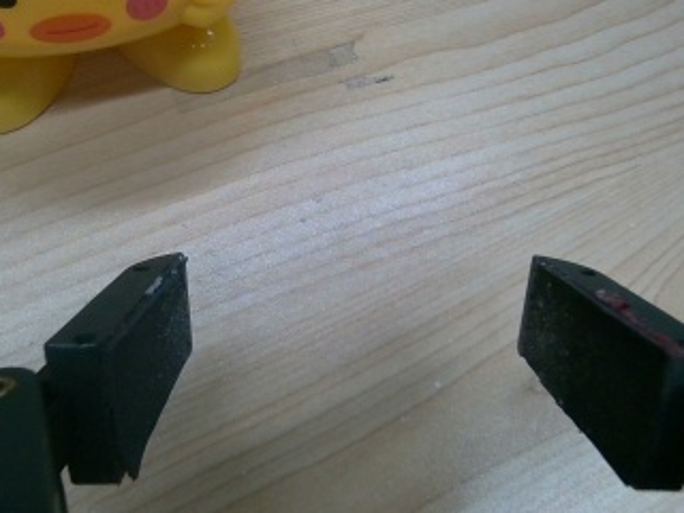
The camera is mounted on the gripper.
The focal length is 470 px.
Q: What's the depth of the point at 135,65 in this frame in m? Round it.
A: 0.14
Q: how far between the point at 135,65 and the point at 101,437
[m] Round it.
A: 0.12
Q: The point at 503,39 is it farther from camera than the point at 35,244?
A: yes
Q: Does the point at 112,24 sit beyond the 0.059m mark from the camera?
A: yes
Q: Which has more distance from the camera: the point at 281,216 or the point at 101,437?
A: point at 281,216
Q: I want to know how far the point at 629,48 is from the camera. [m] Round it.
A: 0.19
Q: What's the spatial distance between the point at 629,48 and the point at 112,24 in m? Round it.
A: 0.19
